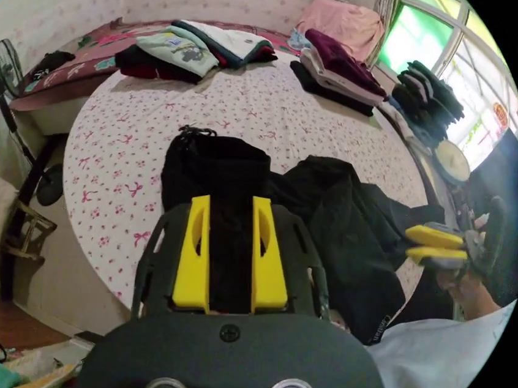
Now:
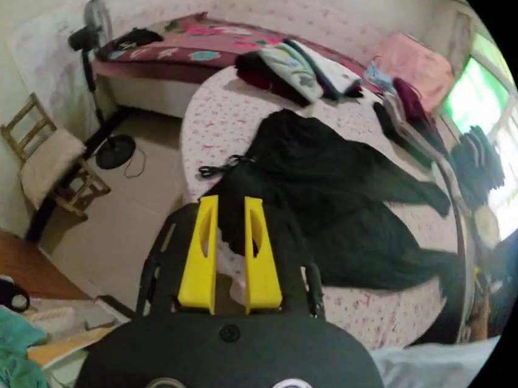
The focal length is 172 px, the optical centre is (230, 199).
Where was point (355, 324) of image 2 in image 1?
hidden
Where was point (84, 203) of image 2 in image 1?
[38, 246]
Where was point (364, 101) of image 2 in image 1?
[279, 62]
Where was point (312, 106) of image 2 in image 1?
[209, 80]
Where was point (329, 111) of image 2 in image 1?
[231, 80]
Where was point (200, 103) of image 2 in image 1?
[85, 114]
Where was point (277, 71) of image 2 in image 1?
[157, 55]
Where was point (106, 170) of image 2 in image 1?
[49, 206]
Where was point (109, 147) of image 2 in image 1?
[45, 182]
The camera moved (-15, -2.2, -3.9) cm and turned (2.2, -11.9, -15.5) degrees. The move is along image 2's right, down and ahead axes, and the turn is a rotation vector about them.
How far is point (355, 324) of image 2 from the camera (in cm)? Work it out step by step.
Same point in image 1: hidden, so can't triangulate
Depth: about 21.4 cm
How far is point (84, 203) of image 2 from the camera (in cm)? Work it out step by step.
Same point in image 1: (38, 246)
Lens distortion: too large to triangulate
Depth: about 104.4 cm
